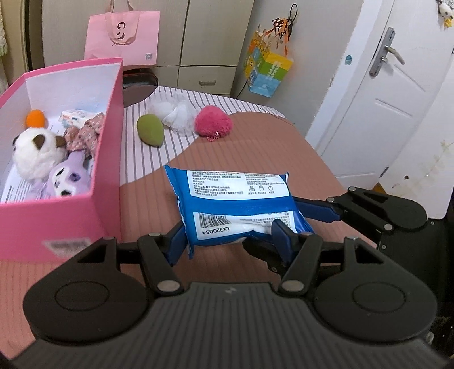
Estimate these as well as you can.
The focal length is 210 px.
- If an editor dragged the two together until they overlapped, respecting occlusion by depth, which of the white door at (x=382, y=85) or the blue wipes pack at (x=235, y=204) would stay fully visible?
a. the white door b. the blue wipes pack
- b
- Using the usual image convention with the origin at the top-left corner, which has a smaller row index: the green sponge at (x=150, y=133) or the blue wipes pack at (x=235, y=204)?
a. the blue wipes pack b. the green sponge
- b
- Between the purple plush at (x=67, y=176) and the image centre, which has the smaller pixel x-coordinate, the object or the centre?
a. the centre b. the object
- b
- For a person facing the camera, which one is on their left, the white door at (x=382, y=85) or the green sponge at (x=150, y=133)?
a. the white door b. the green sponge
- a
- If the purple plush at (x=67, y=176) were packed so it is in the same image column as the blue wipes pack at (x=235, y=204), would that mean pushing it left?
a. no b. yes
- a
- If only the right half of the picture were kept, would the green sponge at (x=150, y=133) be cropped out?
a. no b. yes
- b
